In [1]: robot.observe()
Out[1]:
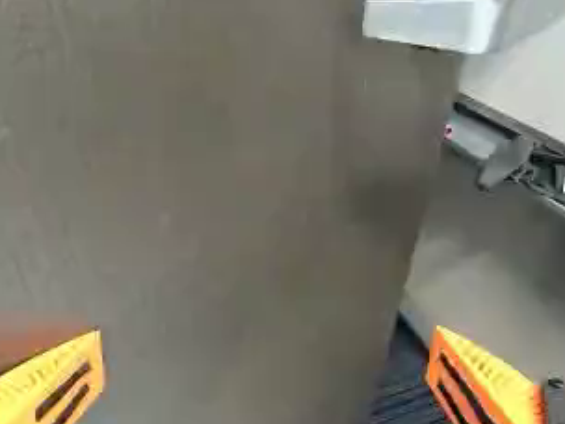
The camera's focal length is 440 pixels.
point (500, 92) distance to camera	819 millimeters
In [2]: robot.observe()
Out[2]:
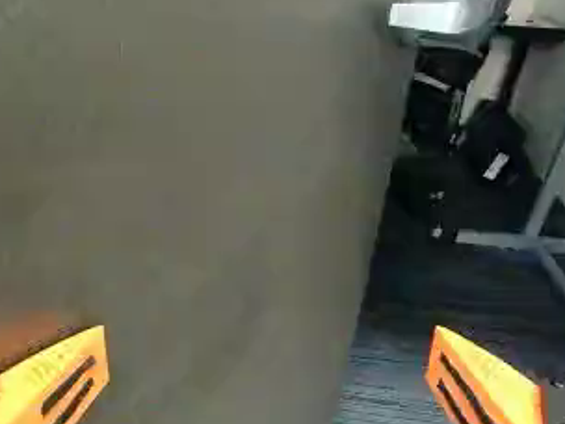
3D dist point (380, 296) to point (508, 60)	1932 millimeters
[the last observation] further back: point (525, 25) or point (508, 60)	point (508, 60)
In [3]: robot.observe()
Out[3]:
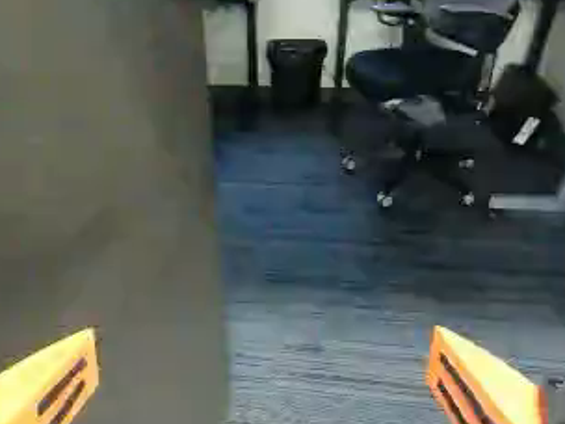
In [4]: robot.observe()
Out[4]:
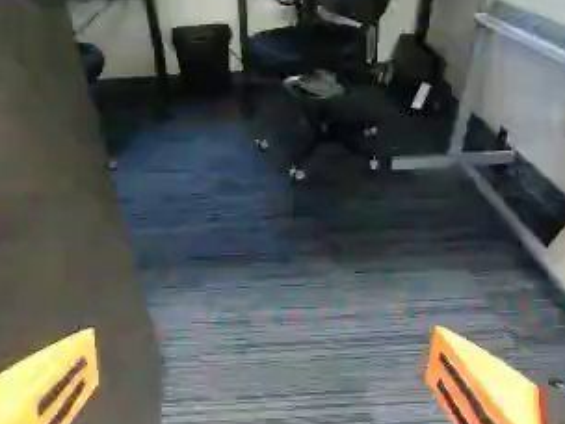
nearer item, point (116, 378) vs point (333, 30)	point (116, 378)
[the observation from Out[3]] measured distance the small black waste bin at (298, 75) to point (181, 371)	2429 millimeters
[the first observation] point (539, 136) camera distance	766 millimeters
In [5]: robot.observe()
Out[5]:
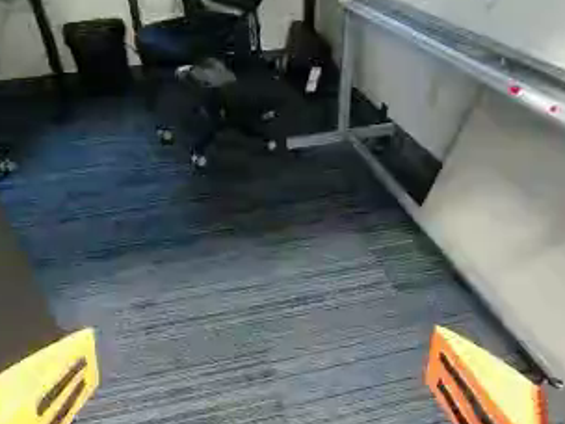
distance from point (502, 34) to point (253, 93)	1790 millimeters
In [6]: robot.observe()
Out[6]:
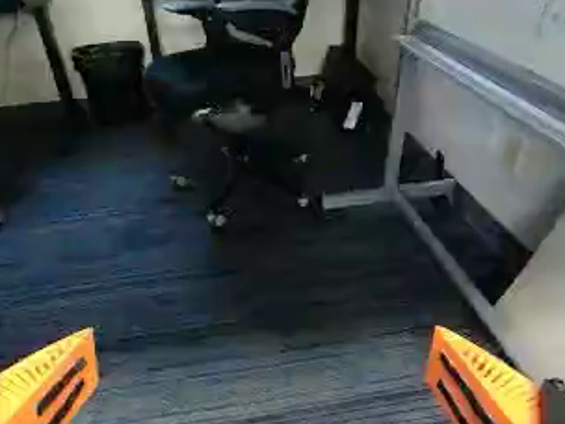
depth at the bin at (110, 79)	2417 millimeters
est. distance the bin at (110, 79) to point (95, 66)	98 millimeters
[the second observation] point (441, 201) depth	2206 millimeters
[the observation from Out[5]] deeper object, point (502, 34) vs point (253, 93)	point (253, 93)
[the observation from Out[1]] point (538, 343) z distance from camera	995 millimeters
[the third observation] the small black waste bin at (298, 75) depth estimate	2821 millimeters
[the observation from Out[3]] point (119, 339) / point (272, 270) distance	1173 millimeters
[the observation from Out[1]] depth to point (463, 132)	875 millimeters
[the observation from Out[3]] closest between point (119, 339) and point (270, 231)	point (119, 339)
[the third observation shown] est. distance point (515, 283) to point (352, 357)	686 millimeters
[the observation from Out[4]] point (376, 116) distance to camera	2590 millimeters
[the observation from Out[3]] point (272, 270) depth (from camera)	1597 millimeters
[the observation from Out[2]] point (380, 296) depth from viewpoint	1589 millimeters
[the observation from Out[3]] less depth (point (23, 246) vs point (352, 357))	point (23, 246)
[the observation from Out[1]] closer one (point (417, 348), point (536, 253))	point (536, 253)
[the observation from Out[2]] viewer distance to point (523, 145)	2525 millimeters
